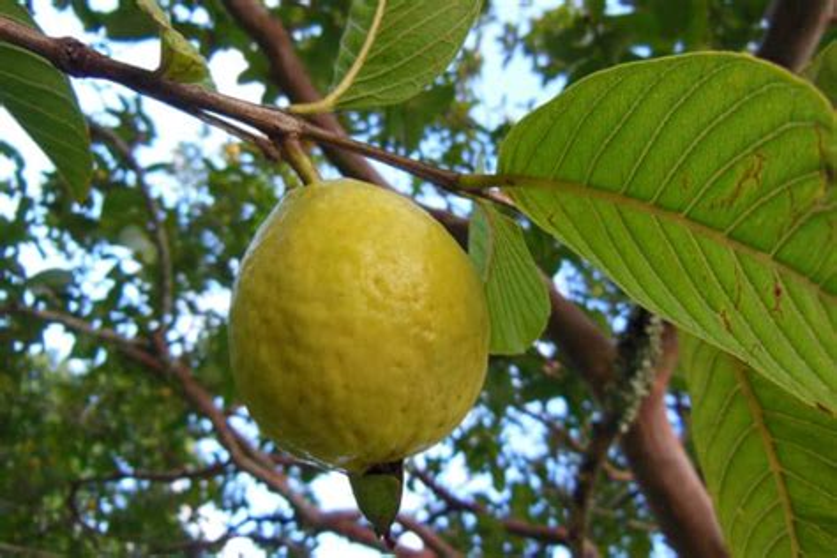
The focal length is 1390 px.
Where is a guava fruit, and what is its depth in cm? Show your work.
Location: (357, 329)
Edge pixels: (336, 180), (375, 491)
Size in the image = sqrt((375 - 336)^2 + (491 - 180)^2) = 313 px
True size: about 7.0 cm
Depth = focal length * true size / size in the image = 1390 * 7.0 / 313 = 31.1 cm
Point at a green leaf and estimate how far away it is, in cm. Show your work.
Location: (507, 281)
Edge pixels: (486, 203), (525, 350)
Size in the image = sqrt((525 - 486)^2 + (350 - 203)^2) = 152 px
True size: about 4.2 cm
Depth = focal length * true size / size in the image = 1390 * 4.2 / 152 = 38.4 cm
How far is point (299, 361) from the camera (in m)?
0.306
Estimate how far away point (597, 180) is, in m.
0.313
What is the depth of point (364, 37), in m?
0.361
